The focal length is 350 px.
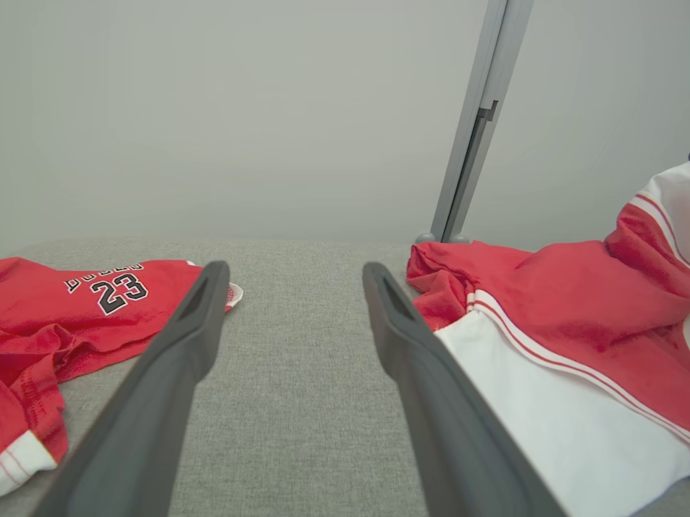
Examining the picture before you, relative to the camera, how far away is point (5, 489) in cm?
14.4

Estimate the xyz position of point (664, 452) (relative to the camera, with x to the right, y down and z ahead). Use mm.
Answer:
(179, 109, 209)

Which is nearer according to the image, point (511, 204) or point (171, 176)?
point (171, 176)

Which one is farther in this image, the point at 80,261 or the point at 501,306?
the point at 80,261

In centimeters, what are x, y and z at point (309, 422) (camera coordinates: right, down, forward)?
(-2.1, 9.7, 20.8)

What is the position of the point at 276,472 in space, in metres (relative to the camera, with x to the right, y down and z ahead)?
(-0.036, 0.112, 0.182)

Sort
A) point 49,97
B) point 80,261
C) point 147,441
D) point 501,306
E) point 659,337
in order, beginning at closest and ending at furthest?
point 147,441, point 501,306, point 659,337, point 80,261, point 49,97

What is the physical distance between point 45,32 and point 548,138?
0.89 meters

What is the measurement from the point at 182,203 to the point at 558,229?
0.77 m

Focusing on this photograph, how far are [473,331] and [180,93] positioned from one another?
1.946 feet

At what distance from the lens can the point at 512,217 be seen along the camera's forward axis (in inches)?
29.49

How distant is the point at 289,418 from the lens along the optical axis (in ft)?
0.68

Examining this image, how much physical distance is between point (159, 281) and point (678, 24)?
85.8 centimetres

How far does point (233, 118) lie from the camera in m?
0.60

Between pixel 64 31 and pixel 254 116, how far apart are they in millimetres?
335

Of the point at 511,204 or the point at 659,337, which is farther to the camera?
the point at 511,204

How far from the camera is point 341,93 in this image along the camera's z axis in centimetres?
59.7

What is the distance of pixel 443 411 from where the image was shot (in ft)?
0.21

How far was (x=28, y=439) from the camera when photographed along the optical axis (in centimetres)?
15.7

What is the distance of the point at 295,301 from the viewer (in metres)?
0.30

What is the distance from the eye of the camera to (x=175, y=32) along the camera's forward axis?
20.61 inches

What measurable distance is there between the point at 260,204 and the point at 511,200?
498 mm

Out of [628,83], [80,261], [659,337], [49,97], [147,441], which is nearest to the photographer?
[147,441]
